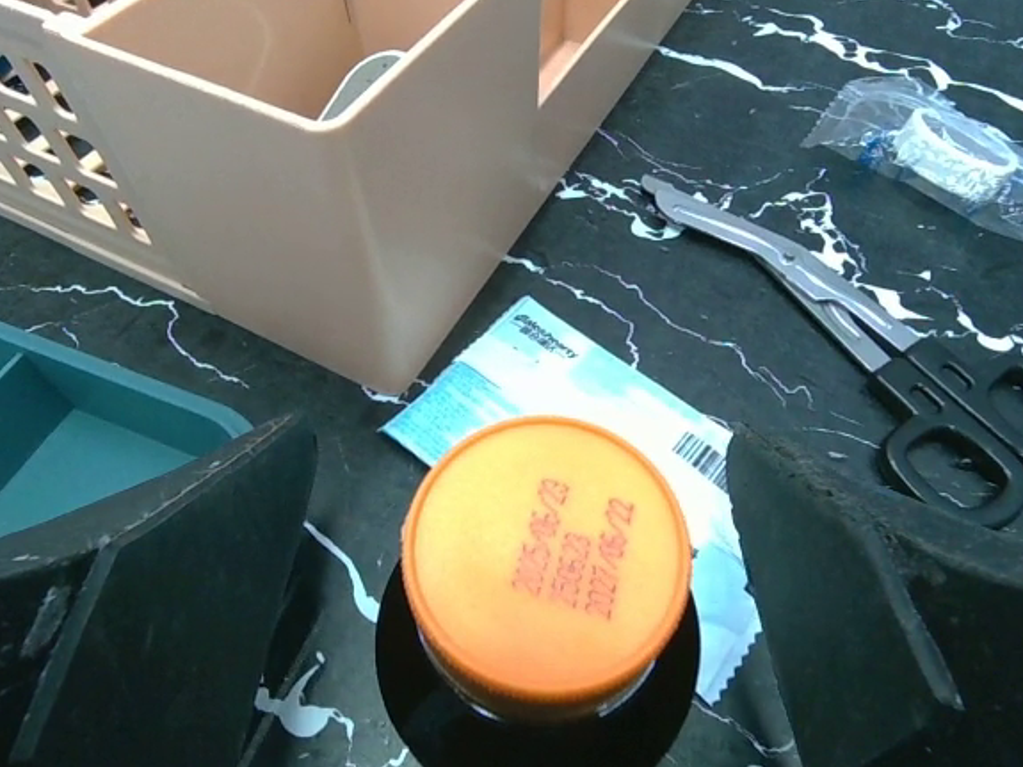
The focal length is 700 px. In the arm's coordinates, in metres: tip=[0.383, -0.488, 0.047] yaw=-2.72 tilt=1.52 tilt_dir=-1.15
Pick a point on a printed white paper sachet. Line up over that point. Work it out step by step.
Printed white paper sachet: pixel (555, 374)
Going straight down, the gripper lands at: (514, 502)
Error right in the picture ≈ 0.011 m
Error up in the picture ≈ 0.035 m
Picture right, in the arm's axes = (cos(yaw), sin(yaw)) = (cos(-2.72), sin(-2.72)) = (-0.912, -0.409)
Picture up, in the arm's axes = (-sin(yaw), cos(yaw)) = (0.409, -0.912)
Move = error right × picture right + error up × picture up = 0.011 × (-0.912, -0.409) + 0.035 × (0.409, -0.912) = (0.004, -0.036) m
New position = tip + move = (0.383, -0.488) + (0.004, -0.036) = (0.387, -0.524) m
Length of the move = √(0.004² + (-0.036)²) = 0.036 m
Lined up already (within 0.02 m)? 0.036 ≥ 0.02, so no
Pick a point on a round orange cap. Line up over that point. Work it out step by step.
Round orange cap: pixel (547, 561)
Going straight down, the gripper lands at: (514, 502)
Error right in the picture ≈ 0.003 m
Error up in the picture ≈ -0.052 m
Picture right, in the arm's axes = (cos(yaw), sin(yaw)) = (cos(-2.72), sin(-2.72)) = (-0.912, -0.409)
Picture up, in the arm's axes = (-sin(yaw), cos(yaw)) = (0.409, -0.912)
Move = error right × picture right + error up × picture up = 0.003 × (-0.912, -0.409) + (-0.052) × (0.409, -0.912) = (-0.024, 0.046) m
New position = tip + move = (0.383, -0.488) + (-0.024, 0.046) = (0.359, -0.442) m
Length of the move = √((-0.024)² + 0.046²) = 0.052 m
Lined up already (within 0.02 m)? 0.052 ≥ 0.02, so no
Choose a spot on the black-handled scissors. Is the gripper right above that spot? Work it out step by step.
Black-handled scissors: pixel (894, 347)
Going straight down, the gripper lands at: (514, 502)
Error right in the picture ≈ 0.107 m
Error up in the picture ≈ 0.046 m
Picture right, in the arm's axes = (cos(yaw), sin(yaw)) = (cos(-2.72), sin(-2.72)) = (-0.912, -0.409)
Picture up, in the arm's axes = (-sin(yaw), cos(yaw)) = (0.409, -0.912)
Move = error right × picture right + error up × picture up = 0.107 × (-0.912, -0.409) + 0.046 × (0.409, -0.912) = (-0.079, -0.086) m
New position = tip + move = (0.383, -0.488) + (-0.079, -0.086) = (0.304, -0.574) m
Length of the move = √((-0.079)² + (-0.086)²) = 0.117 m
Lined up (within 0.02 m)? 0.117 ≥ 0.02, so no
